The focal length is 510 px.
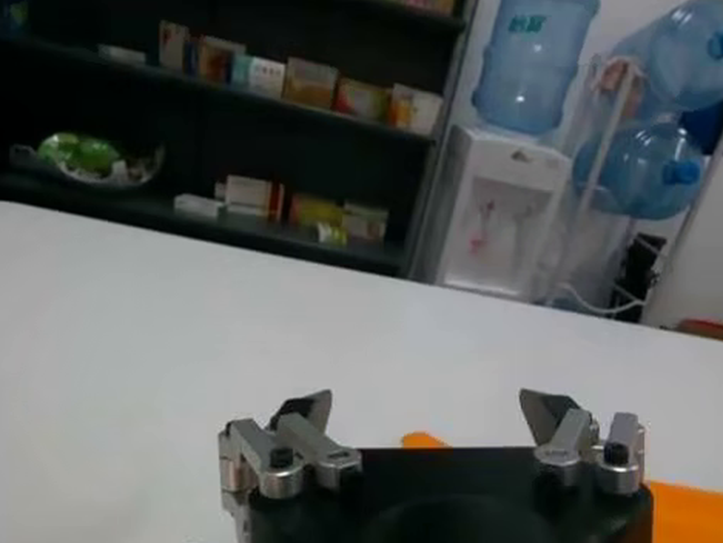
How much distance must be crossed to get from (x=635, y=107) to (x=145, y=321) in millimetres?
1476

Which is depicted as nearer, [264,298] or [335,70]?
[264,298]

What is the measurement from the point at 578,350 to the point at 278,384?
29.7 cm

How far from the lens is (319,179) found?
5.684ft

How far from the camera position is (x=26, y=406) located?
0.952 ft

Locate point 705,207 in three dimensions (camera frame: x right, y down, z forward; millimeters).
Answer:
(1276, -239, 1762)

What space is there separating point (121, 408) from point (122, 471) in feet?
0.159

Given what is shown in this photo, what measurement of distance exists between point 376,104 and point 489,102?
1.156 ft

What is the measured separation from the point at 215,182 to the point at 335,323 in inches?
56.31

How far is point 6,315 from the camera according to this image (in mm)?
361

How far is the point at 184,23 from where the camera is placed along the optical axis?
5.218 feet

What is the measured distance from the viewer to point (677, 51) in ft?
4.061

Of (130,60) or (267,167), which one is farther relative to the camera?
(267,167)

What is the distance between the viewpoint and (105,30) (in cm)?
160.2

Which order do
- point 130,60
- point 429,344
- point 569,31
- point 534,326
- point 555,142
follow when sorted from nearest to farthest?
point 429,344 → point 534,326 → point 569,31 → point 130,60 → point 555,142

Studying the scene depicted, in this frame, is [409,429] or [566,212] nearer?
[409,429]

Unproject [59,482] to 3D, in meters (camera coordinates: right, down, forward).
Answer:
(-0.142, 0.099, 0.249)

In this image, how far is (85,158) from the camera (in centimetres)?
147.7

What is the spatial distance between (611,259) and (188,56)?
160.7 cm

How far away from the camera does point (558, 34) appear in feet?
4.235

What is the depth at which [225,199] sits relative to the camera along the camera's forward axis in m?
1.639

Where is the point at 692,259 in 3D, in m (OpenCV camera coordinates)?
(1.287, -0.046, 1.847)

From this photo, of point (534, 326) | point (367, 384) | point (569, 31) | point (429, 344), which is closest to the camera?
point (367, 384)
